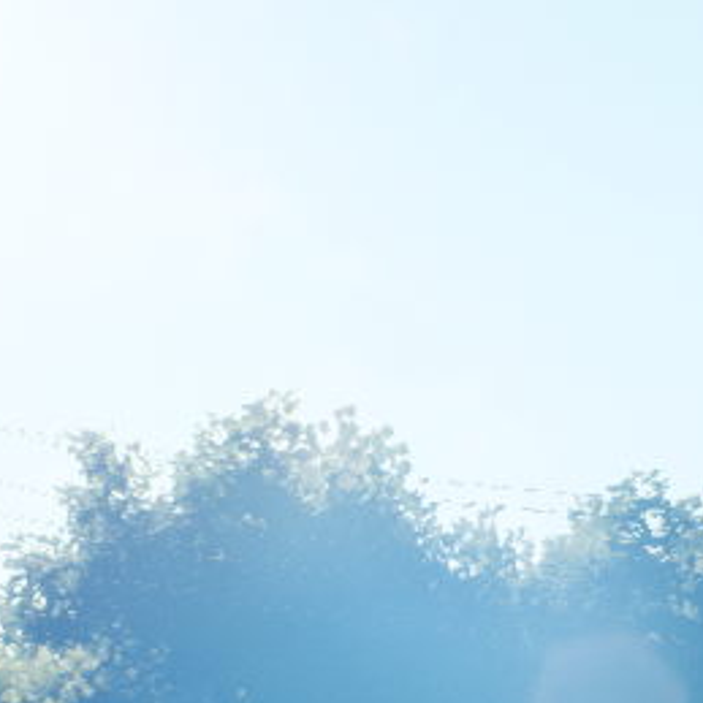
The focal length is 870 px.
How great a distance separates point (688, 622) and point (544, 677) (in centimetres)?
1271

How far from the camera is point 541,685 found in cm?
6095

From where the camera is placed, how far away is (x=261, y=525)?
161 feet

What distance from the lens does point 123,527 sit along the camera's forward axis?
55792mm

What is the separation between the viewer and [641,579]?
58.5m

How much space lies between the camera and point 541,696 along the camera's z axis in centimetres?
5813

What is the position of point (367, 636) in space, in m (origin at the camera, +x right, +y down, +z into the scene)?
(1.10, 19.33, 54.88)

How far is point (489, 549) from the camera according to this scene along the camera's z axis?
6687 cm

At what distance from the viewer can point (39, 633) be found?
174ft

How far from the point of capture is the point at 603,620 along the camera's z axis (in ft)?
198

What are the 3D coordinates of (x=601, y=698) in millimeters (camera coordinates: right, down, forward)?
(17628, 24818, 56089)

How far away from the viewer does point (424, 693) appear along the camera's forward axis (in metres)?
49.5

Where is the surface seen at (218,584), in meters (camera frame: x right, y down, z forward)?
(-8.37, 15.45, 54.34)
